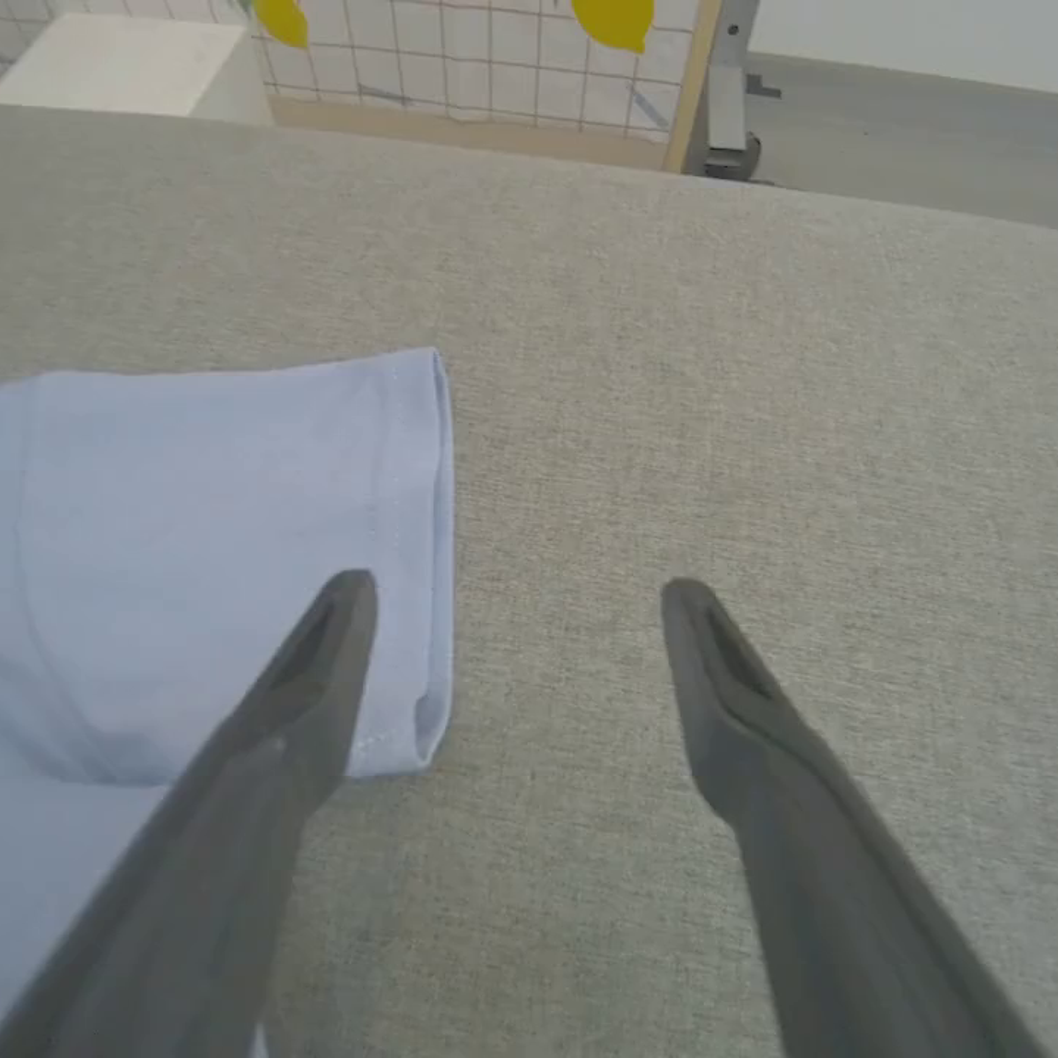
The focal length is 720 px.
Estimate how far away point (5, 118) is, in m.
0.316
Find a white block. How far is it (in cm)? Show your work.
Position in the image: (125, 66)
Endpoints: (22, 55), (260, 75)
Size in pixels = √((260 − 22)² + (75 − 55)²) = 239 px
Physical size ≈ 24.9 cm
Depth = focal length × physical size ÷ size in pixels = 720 × 24.9 ÷ 239 = 75.0 cm
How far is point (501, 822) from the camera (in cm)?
17.3
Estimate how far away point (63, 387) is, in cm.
23.2
